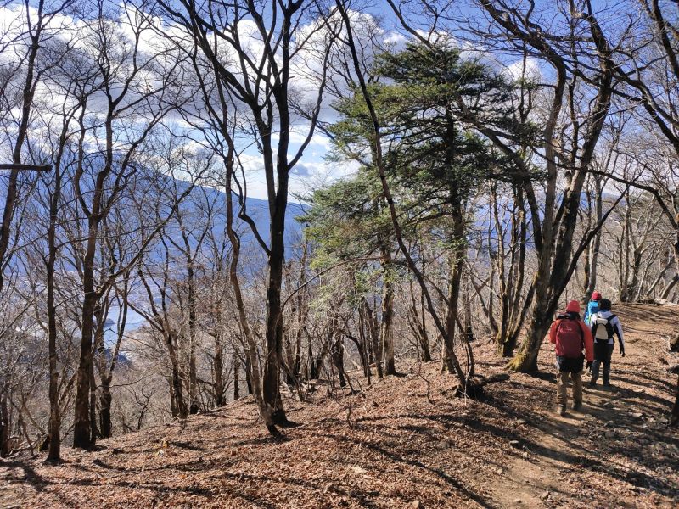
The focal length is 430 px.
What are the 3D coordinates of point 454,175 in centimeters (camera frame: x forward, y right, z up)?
(799, 213, 147)

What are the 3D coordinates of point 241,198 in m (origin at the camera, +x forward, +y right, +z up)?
(7.45, -1.69, 0.97)

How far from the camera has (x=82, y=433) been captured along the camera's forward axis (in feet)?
31.4

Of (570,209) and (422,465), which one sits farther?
(570,209)

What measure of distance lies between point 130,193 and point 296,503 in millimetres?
9935

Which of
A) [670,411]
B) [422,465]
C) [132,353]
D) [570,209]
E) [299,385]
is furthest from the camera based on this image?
[132,353]

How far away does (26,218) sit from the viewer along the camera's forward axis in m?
10.8

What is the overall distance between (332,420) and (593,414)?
4286 millimetres

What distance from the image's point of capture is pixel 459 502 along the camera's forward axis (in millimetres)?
4473

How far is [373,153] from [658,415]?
6.83 m

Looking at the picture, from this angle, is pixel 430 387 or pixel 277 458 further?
pixel 430 387

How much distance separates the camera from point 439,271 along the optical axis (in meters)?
8.70

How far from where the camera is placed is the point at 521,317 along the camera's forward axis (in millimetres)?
9945

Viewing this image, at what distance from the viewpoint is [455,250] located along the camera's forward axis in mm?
8109

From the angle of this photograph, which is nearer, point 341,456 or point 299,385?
point 341,456

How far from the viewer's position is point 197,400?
1828cm

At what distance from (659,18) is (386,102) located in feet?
13.4

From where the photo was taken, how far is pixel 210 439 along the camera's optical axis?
29.8 feet

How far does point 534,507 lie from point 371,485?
171 cm

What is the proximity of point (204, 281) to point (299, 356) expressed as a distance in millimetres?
4716

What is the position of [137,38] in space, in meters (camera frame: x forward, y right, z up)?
(8.89, -4.17, 4.45)

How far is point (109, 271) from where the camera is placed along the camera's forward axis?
12141 mm

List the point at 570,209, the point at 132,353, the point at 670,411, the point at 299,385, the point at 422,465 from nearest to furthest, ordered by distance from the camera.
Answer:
the point at 422,465, the point at 670,411, the point at 570,209, the point at 299,385, the point at 132,353
